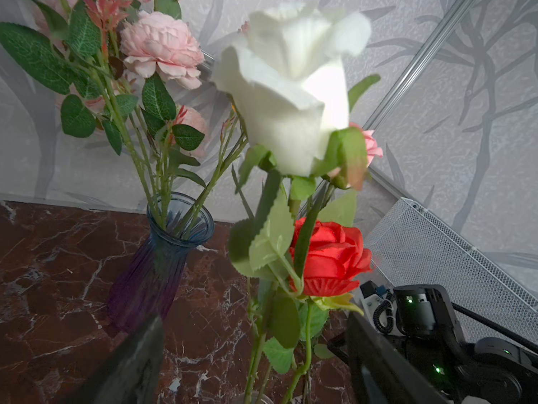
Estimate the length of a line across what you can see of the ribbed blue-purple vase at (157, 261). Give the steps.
Actual size ≈ 22.9 cm
Endpoints: (119, 327), (193, 199)
Size in the image = √((193 - 119)² + (327 - 199)²) = 148 px
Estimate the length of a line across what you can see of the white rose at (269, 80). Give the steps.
Actual size ≈ 4.5 cm
Endpoints: (215, 68), (347, 99)
Size in the image = √((347 - 215)² + (99 - 68)²) = 136 px
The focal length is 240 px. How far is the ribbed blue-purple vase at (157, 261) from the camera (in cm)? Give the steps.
Depth = focal length · actual size / size in the image = 240 · 22.9 / 148 = 37.1 cm
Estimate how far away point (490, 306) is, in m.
0.540
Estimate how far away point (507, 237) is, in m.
0.560
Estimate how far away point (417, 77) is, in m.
0.758
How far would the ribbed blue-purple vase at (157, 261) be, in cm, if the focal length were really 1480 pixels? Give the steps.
Depth = focal length · actual size / size in the image = 1480 · 22.9 / 148 = 229.0 cm
